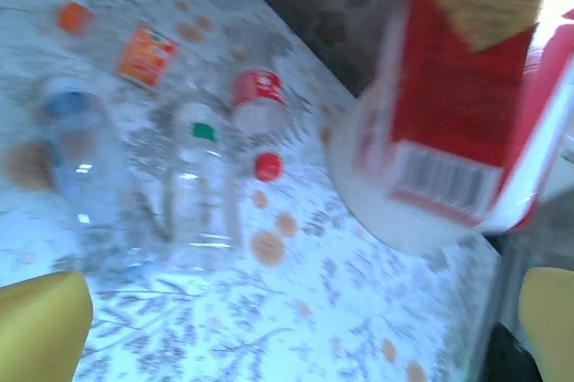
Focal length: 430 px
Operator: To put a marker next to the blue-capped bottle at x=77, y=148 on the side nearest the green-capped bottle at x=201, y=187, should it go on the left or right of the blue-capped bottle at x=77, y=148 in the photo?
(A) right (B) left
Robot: (A)
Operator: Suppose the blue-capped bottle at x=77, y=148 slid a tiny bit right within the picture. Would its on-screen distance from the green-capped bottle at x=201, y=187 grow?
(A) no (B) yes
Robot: (A)
